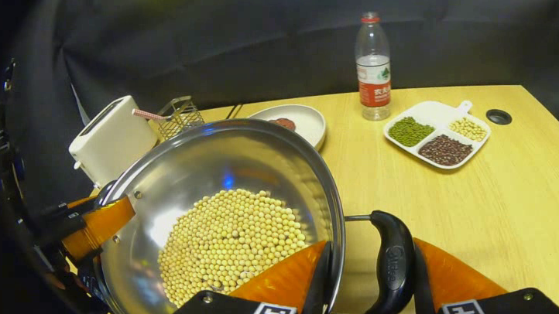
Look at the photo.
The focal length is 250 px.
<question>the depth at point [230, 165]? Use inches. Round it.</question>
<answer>I'd say 11 in.</answer>
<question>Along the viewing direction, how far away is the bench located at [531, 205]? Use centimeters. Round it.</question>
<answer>Around 19 cm.</answer>
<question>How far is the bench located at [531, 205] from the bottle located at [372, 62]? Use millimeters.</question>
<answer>Estimated: 363 mm.</answer>
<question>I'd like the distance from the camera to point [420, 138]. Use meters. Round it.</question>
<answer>0.35 m, roughly.</answer>
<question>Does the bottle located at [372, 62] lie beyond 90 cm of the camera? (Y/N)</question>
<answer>N.</answer>
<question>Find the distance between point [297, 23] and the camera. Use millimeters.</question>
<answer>That's 480 mm.</answer>
